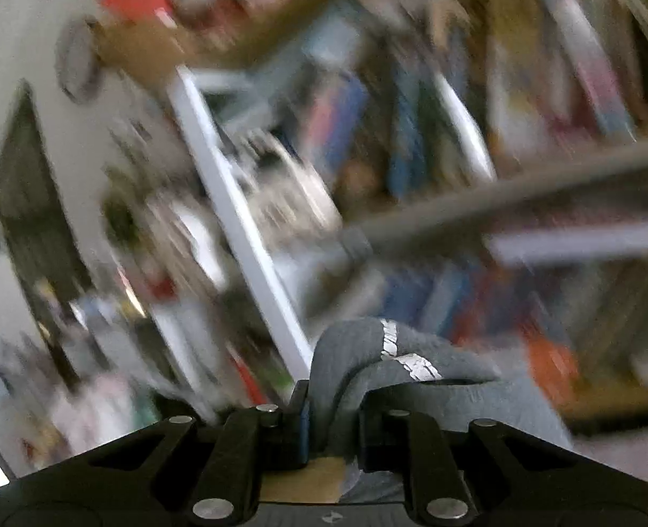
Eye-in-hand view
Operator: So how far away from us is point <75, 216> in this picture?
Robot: About 54.9 inches.
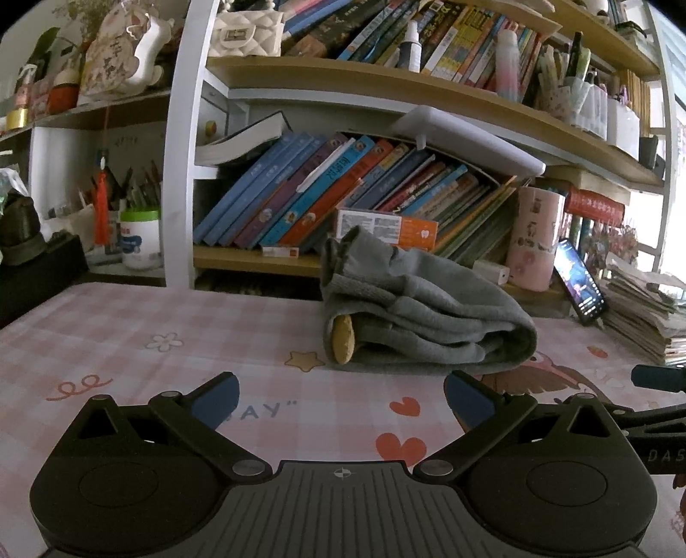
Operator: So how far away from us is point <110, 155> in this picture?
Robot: About 23.5 inches.
